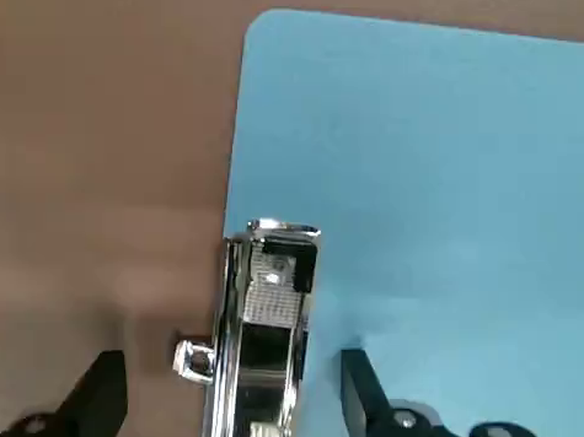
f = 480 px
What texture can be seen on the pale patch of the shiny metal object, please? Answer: A fine, grid-like texture
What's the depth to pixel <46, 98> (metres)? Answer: Roughly 0.135 m
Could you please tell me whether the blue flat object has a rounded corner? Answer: Yes, it does.
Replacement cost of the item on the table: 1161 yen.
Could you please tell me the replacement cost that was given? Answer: The replacement cost given is 1161 yen.
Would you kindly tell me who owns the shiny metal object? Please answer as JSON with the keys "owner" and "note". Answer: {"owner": null, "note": "I'm sorry, the photo can't show who owns it."}
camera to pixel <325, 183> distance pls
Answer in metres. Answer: Roughly 0.143 m
